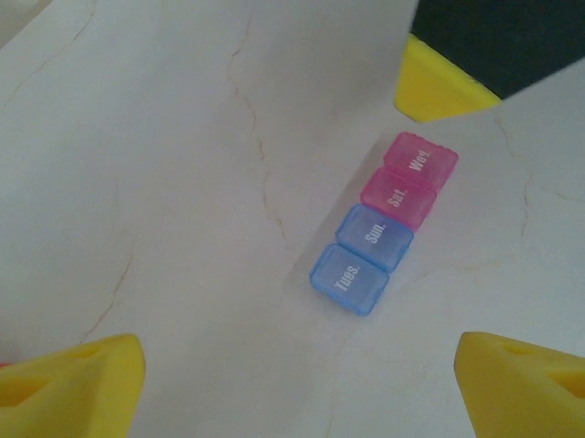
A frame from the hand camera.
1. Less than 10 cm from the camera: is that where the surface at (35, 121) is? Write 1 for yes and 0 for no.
0
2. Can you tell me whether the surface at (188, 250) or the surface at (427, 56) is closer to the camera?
The surface at (427, 56)
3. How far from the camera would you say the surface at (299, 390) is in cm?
20.3 cm
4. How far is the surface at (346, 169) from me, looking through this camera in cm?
24.9 cm
